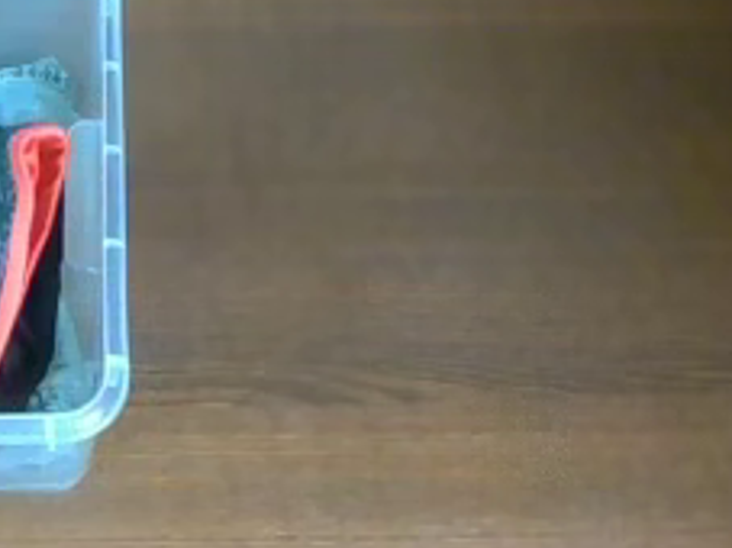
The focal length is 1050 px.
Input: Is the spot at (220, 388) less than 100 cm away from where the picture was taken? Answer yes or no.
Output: yes
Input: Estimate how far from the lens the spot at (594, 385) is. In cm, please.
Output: approximately 62.5 cm
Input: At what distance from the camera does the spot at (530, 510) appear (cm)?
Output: approximately 57.9 cm
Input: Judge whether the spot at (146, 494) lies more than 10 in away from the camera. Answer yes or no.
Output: yes
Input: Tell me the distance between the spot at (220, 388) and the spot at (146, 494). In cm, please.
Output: approximately 7.2 cm
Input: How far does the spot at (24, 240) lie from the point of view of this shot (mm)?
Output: approximately 483 mm
